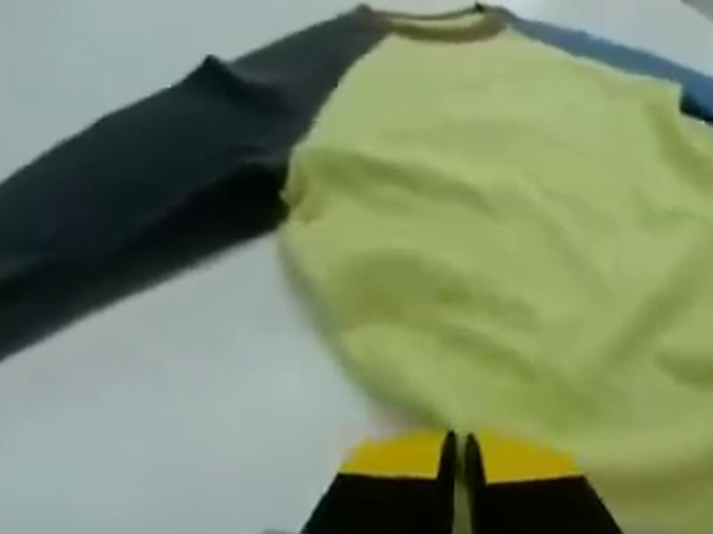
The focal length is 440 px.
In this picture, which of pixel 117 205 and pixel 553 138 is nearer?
pixel 117 205

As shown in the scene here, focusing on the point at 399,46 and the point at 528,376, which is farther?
the point at 399,46

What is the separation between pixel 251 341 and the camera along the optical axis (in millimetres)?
156

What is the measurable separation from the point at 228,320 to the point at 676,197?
0.823 feet

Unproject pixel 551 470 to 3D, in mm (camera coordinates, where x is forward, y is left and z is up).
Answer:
(81, -39, -44)

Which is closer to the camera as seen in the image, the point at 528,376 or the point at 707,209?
the point at 528,376

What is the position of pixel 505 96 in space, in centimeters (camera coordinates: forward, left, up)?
(26.0, -9.3, 11.1)

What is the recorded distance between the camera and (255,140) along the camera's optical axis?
0.710ft

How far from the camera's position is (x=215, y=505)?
121mm

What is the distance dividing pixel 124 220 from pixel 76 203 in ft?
0.115

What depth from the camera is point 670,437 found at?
12.2 cm

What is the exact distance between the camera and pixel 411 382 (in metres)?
0.146

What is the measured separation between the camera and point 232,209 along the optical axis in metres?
0.189

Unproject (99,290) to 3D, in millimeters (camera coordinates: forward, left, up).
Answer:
(162, 109, -11)

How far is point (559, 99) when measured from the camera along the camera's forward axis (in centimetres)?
26.7

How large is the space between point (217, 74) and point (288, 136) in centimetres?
8.2

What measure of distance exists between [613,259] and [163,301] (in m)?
0.196

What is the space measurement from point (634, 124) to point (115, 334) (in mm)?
332

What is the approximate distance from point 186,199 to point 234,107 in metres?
0.073

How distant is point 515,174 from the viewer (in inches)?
8.38

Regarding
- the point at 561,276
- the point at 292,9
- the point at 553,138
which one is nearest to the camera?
the point at 561,276

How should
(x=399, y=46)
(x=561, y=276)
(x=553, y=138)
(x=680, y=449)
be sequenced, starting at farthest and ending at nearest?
(x=399, y=46)
(x=553, y=138)
(x=561, y=276)
(x=680, y=449)

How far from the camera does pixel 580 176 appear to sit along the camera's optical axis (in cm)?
21.7
